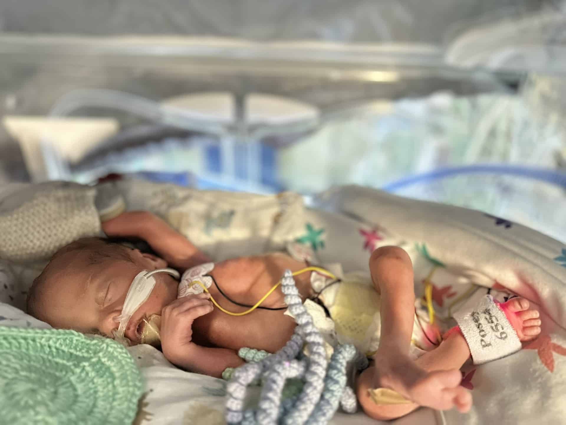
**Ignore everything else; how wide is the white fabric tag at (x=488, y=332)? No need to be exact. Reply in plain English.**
Approximately 3 cm.

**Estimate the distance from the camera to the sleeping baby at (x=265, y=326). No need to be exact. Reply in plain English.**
39 cm, roughly.

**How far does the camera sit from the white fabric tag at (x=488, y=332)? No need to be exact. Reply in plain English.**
Looks like 36 cm.

